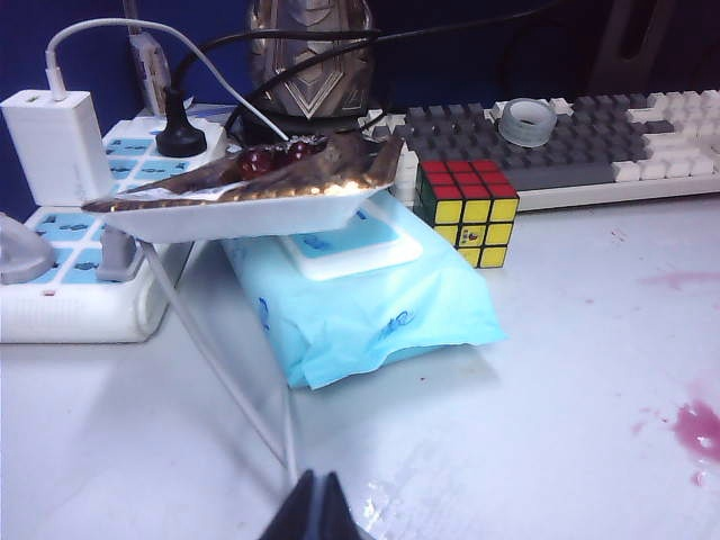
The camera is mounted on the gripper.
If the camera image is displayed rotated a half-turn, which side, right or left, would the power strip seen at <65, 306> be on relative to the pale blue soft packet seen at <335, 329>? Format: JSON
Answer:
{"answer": "right"}
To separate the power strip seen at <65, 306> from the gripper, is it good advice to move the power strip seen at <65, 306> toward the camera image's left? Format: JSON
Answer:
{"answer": "yes"}
